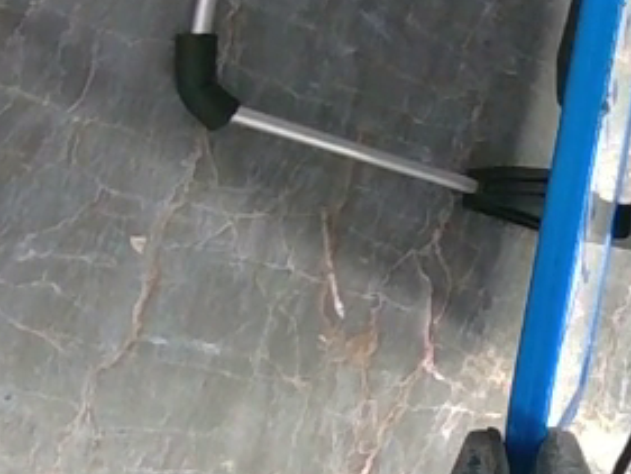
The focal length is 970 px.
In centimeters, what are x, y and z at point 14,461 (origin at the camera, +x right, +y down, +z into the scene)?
(-7.4, 5.7, 26.3)

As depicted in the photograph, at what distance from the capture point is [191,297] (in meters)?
0.28

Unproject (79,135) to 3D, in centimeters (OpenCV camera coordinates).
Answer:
(-5.7, -2.4, 26.6)

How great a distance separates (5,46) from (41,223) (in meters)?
0.04

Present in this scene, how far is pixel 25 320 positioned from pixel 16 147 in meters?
0.04

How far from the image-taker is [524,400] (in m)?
0.13

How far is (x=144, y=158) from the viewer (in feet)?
0.90

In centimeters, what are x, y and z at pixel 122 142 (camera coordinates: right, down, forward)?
(-4.7, -2.4, 27.1)

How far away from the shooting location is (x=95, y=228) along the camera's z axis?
269 millimetres

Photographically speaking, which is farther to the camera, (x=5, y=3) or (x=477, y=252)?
(x=477, y=252)

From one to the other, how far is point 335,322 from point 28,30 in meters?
0.12

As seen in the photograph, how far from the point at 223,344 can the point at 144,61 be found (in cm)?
7.9

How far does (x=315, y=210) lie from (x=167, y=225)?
0.04 m

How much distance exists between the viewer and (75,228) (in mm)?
267

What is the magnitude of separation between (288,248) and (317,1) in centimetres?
7.2

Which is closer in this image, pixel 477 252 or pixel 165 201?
pixel 165 201

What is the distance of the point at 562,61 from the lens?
33.9 centimetres

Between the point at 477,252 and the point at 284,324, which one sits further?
the point at 477,252

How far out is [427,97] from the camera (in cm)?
31.4

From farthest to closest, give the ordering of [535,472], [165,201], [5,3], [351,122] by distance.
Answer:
[351,122] > [165,201] > [5,3] > [535,472]

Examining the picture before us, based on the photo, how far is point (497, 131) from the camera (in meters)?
0.33

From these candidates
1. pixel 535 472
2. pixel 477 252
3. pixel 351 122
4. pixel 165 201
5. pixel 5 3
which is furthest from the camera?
pixel 477 252

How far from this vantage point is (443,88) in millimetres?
317
